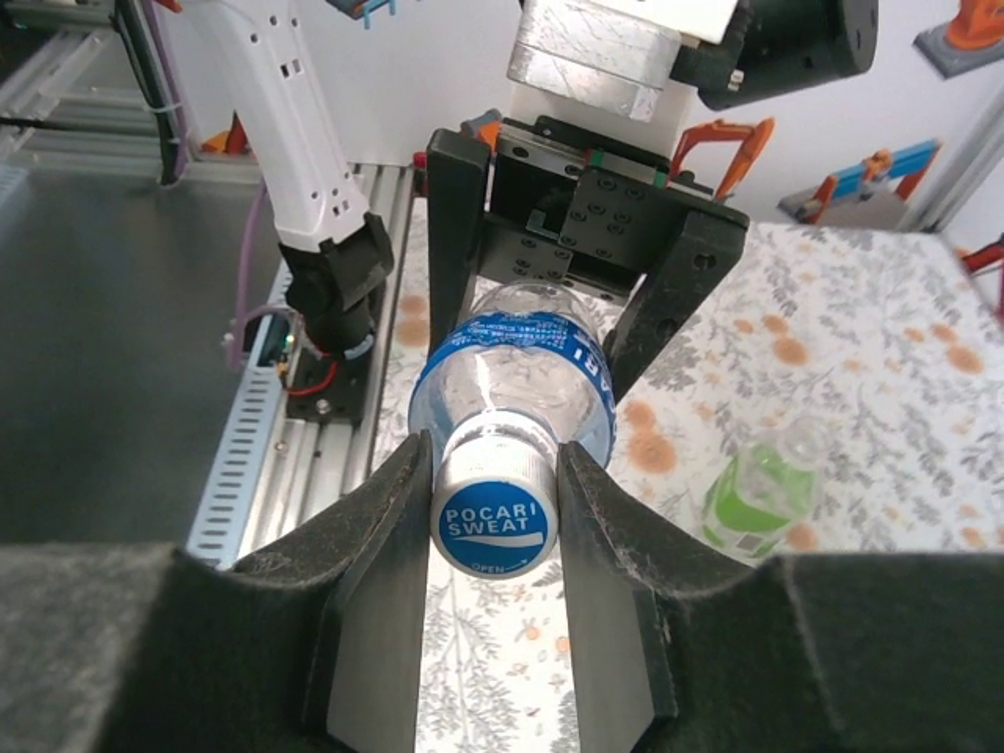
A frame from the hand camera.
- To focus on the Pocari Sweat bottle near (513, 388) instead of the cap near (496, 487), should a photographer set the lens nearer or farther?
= farther
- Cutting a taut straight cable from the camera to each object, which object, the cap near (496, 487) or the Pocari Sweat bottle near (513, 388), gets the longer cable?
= the Pocari Sweat bottle
